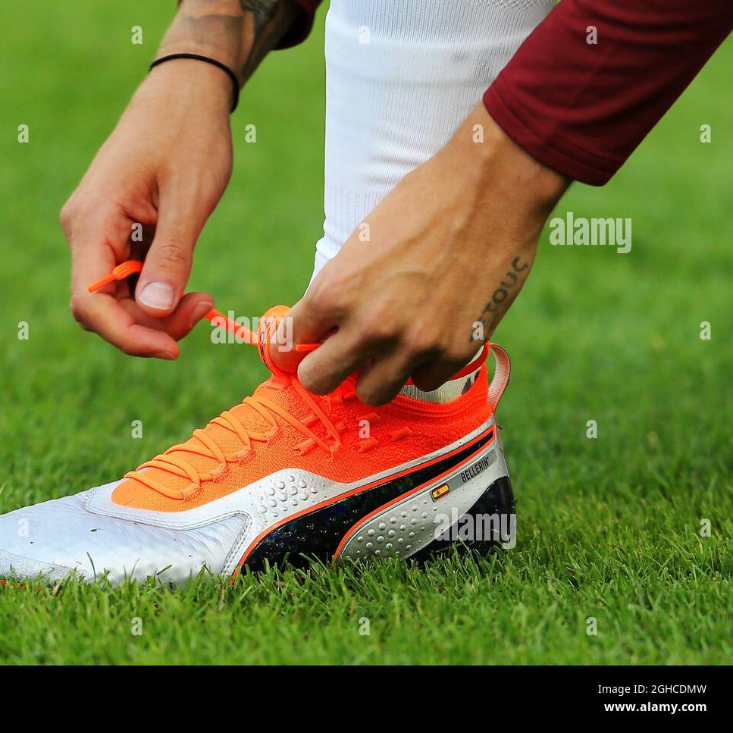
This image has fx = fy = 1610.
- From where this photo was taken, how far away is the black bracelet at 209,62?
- ~83.5 cm
